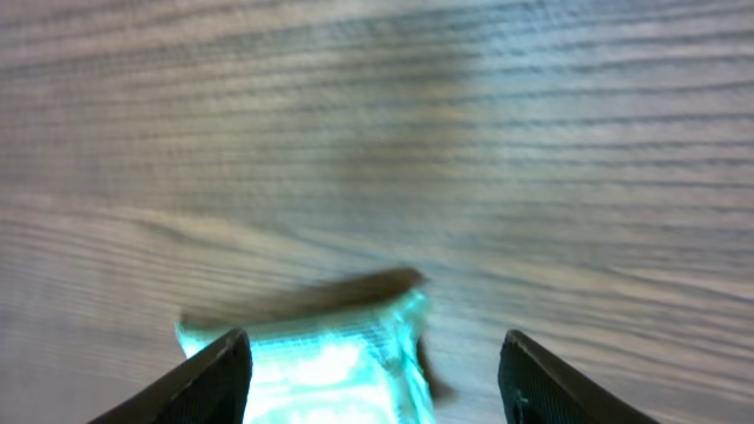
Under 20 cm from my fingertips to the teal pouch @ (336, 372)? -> Yes.
